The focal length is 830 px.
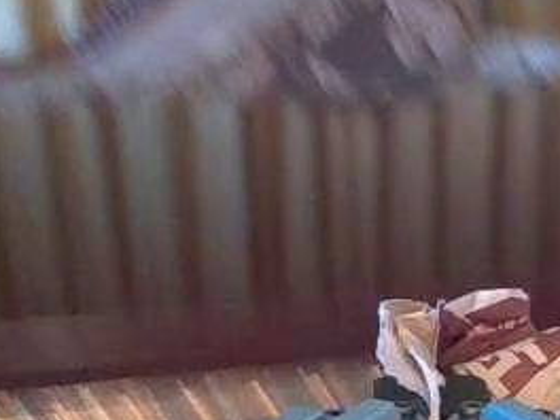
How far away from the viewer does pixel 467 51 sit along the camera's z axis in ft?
5.361

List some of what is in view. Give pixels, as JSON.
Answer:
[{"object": "crumpled wrapper", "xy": [463, 355]}]

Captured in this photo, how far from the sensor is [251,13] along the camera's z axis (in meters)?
1.758

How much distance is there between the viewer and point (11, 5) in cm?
232.7

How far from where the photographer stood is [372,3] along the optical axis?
5.231ft

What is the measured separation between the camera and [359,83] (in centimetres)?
159.8

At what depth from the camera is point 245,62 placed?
161.5cm

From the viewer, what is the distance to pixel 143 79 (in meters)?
1.783
